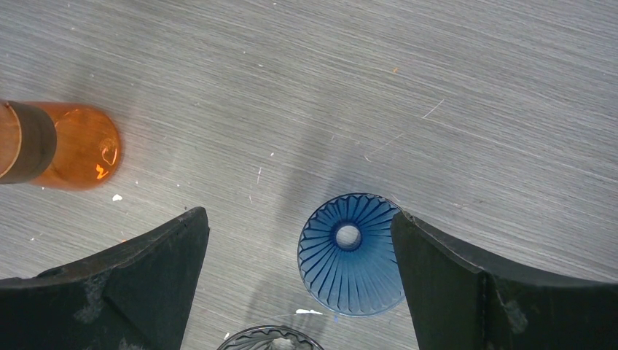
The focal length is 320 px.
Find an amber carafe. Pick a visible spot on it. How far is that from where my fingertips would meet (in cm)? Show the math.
Where the fingertips would meet: pixel (298, 217), depth ≈ 14.9 cm
Amber carafe: pixel (76, 153), depth ≈ 27.3 cm
Ahead = object depth - fingertip depth = 27.3 - 14.9 = 12.4 cm
Right of the fingertips ≈ -19.8 cm
Down from the fingertips ≈ -4.0 cm
Total distance = √(ahead² + right² + down²) = √(12.4² + (-19.8)² + (-4.0)²) = 23.7 cm
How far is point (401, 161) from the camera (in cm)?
31.5
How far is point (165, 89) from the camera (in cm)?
32.6
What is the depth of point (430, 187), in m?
0.314
